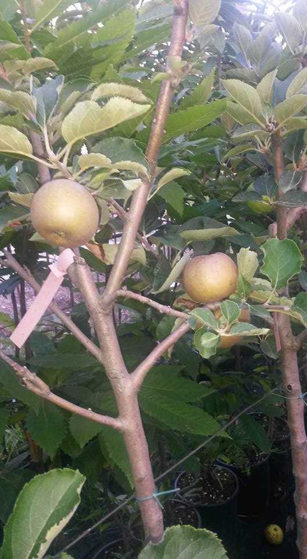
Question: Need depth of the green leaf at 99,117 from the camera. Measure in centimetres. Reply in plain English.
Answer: The depth is 68.1 cm.

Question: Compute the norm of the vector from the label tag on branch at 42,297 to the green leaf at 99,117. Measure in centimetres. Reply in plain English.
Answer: They're about 20.8 cm apart.

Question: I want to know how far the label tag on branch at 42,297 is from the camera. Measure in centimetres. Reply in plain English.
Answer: It's roughly 77.5 cm from the lens.

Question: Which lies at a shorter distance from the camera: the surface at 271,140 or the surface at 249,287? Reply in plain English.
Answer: It looks like the surface at 249,287 is nearer.

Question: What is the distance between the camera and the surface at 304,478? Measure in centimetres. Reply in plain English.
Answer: Looks like 96.0 cm.

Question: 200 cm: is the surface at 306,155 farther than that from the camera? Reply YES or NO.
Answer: NO

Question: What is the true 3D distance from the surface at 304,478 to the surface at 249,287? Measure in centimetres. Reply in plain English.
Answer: 32.8 cm or so.

